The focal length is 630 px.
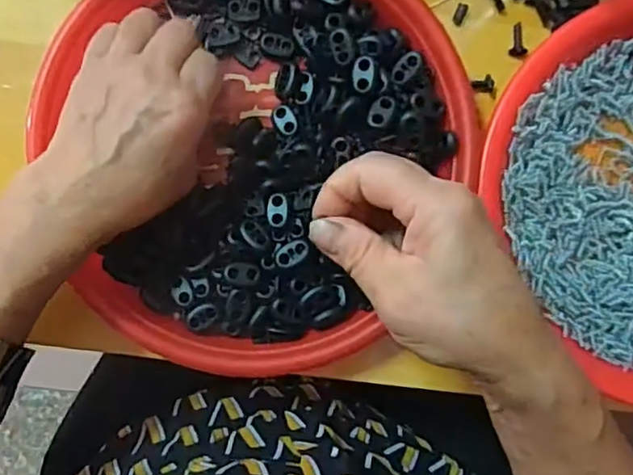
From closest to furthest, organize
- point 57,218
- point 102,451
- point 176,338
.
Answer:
1. point 57,218
2. point 176,338
3. point 102,451

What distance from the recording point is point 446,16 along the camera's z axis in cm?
37.9

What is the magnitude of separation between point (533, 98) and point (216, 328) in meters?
0.219

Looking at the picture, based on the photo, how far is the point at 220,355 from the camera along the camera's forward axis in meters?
0.352

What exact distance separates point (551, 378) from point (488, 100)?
0.182 m

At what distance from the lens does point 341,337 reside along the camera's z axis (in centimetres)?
34.9

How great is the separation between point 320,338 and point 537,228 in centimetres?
13.8

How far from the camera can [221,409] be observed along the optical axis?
39.7cm

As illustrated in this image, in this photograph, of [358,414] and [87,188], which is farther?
[358,414]

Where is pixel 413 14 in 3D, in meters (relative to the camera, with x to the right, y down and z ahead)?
(0.052, -0.121, 0.352)

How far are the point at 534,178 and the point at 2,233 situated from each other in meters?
0.282

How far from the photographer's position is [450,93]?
35.6 centimetres

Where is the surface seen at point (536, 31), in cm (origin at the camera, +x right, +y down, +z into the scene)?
(12.6, -11.9, 38.1)

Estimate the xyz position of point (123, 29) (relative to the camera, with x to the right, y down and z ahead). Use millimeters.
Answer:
(-98, -105, 317)

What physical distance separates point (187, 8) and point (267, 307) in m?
0.175

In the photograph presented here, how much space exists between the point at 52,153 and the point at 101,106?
0.109ft

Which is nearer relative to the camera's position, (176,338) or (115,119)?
(115,119)

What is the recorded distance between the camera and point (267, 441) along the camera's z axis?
1.147ft

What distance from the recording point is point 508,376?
26.0cm

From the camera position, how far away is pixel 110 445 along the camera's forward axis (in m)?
0.386

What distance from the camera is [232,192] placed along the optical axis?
351 mm

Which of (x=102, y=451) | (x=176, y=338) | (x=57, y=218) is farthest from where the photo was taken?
(x=102, y=451)

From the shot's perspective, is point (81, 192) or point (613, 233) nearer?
point (81, 192)
